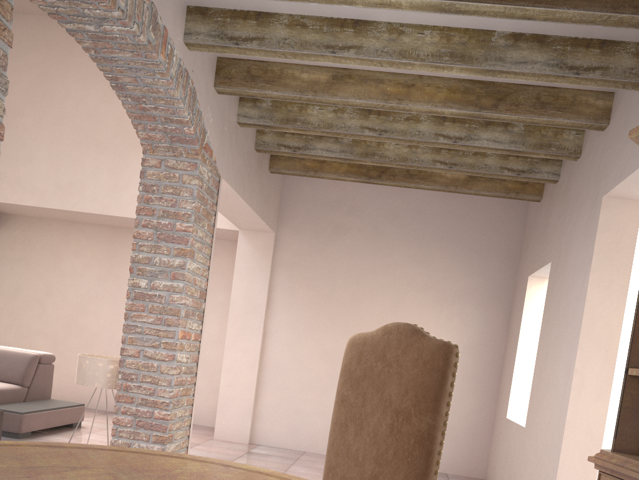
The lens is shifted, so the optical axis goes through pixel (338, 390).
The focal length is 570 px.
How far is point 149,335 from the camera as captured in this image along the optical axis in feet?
12.4

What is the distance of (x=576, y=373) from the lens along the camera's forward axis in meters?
3.48

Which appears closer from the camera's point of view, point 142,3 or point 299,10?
point 142,3

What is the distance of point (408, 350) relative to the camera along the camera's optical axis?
6.37 ft

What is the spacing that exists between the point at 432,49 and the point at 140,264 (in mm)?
2192

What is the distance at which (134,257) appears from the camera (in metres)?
3.75

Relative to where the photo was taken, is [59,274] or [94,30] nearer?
[94,30]

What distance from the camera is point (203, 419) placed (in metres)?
6.87

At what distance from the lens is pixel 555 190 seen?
462 centimetres

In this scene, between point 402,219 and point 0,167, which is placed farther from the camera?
point 0,167

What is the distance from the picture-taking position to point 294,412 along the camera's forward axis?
6.06m

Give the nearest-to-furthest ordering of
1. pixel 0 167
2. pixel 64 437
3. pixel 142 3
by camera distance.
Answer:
pixel 142 3 < pixel 64 437 < pixel 0 167

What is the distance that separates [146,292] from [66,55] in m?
4.14

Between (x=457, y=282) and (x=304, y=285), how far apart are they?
1.58 m

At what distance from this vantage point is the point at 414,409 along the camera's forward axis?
6.16 feet

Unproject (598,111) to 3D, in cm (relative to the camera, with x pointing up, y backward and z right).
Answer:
(172, -348, 160)

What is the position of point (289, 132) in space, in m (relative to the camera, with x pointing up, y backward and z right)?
(2.16, -4.74, -0.41)

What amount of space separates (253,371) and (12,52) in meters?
4.38

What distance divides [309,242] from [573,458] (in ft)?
11.8

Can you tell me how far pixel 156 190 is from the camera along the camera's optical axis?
3.71m

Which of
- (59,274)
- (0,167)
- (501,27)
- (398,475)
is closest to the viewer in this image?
(398,475)

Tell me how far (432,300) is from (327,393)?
1.46m

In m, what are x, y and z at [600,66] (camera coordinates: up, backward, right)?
(1.70, -2.96, 1.37)
